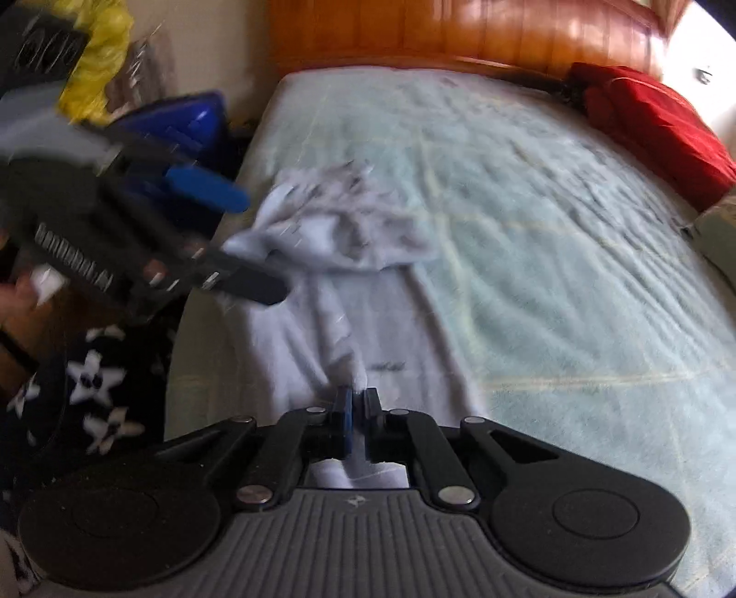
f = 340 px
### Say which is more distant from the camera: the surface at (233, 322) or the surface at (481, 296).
the surface at (481, 296)

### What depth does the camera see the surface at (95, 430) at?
around 20.3 cm

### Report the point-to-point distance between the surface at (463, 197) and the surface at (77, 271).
around 31.3 cm

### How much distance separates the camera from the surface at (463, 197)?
around 30.6 cm

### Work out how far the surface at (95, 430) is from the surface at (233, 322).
around 16.4 cm

